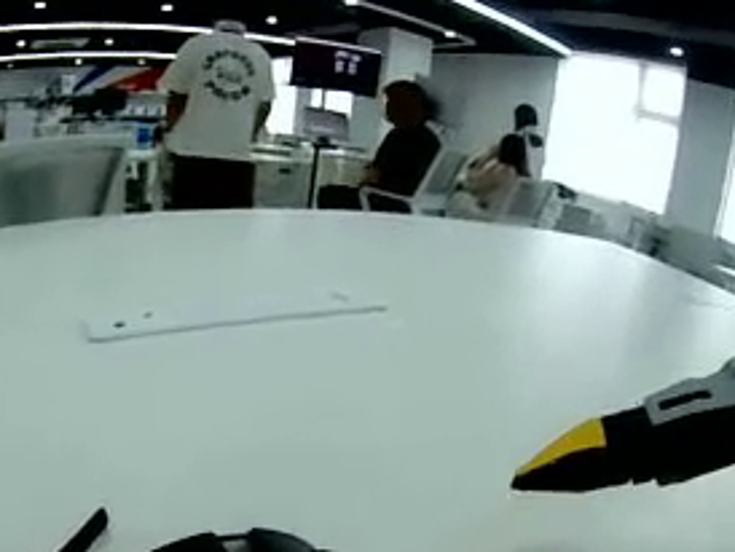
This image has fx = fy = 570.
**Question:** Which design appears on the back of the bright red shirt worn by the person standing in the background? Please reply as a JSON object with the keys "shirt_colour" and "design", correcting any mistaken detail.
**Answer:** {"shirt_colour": "white, not bright red", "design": "dark lettering arranged in a circle"}

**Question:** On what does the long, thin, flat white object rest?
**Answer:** On the white table

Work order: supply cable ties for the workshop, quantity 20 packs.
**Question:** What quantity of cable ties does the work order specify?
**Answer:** 20 packs

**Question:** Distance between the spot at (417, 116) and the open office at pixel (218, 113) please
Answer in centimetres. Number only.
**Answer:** 106

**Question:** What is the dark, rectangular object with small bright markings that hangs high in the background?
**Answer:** A display screen

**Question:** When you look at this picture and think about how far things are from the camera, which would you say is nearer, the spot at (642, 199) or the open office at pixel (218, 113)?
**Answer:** open office at pixel (218, 113)

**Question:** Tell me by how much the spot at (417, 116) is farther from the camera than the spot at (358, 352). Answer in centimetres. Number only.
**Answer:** 268

